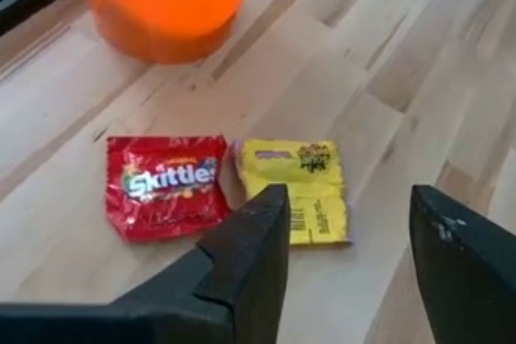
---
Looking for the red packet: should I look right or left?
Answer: left
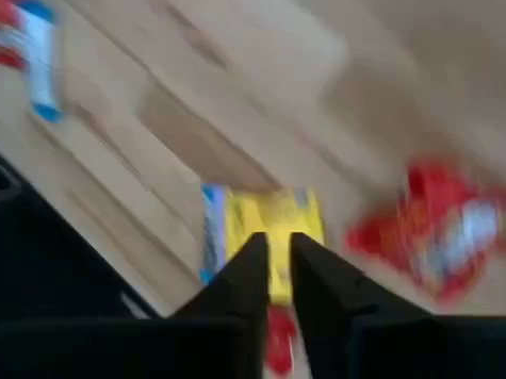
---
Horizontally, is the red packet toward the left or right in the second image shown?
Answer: right
